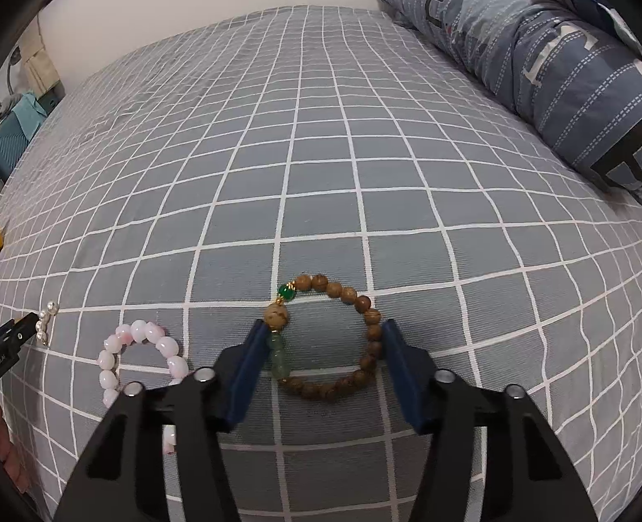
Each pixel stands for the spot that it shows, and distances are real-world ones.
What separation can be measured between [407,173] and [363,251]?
0.264 ft

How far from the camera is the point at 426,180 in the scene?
0.17m

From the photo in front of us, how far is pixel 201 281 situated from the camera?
0.13 metres

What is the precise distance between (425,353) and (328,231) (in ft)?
0.29

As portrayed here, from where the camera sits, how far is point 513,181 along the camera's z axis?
17.1cm

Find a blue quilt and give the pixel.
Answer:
(549, 76)

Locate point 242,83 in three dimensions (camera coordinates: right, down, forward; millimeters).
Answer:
(-123, -275, 314)

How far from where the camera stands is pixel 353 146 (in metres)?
0.20

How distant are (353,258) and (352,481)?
4.53 inches

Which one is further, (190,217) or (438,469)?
(190,217)

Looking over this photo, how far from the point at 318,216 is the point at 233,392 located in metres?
0.11

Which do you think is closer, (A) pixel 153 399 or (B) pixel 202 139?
(A) pixel 153 399

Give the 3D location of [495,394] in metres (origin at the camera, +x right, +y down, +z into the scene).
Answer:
(0.059, 0.045, 0.063)

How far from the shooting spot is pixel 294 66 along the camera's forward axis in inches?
13.49

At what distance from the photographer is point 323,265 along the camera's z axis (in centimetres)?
13.7

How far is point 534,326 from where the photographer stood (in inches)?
4.17

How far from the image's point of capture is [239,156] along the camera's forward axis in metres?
0.20

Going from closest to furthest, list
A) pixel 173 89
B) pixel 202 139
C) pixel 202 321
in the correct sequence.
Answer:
pixel 202 321 < pixel 202 139 < pixel 173 89
